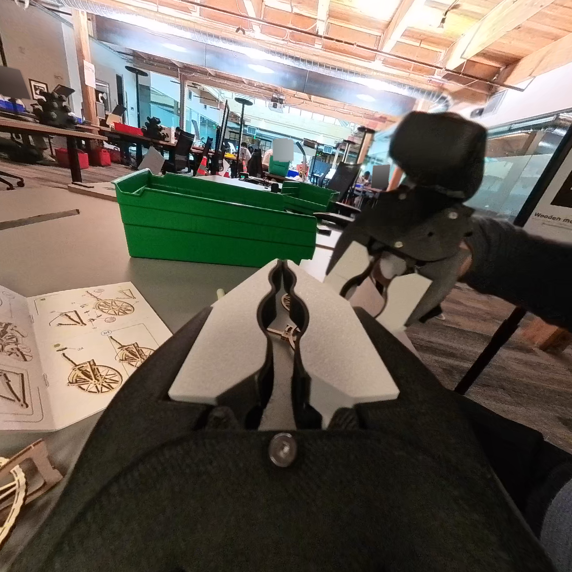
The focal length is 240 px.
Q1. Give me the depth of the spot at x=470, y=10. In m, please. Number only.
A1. 3.40

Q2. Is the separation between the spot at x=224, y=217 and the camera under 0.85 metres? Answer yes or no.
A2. Yes

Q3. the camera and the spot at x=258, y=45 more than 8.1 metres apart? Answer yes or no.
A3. No

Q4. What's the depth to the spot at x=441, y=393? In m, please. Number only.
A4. 0.07

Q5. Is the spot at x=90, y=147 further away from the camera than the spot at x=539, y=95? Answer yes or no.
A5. Yes

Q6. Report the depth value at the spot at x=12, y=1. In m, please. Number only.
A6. 4.10

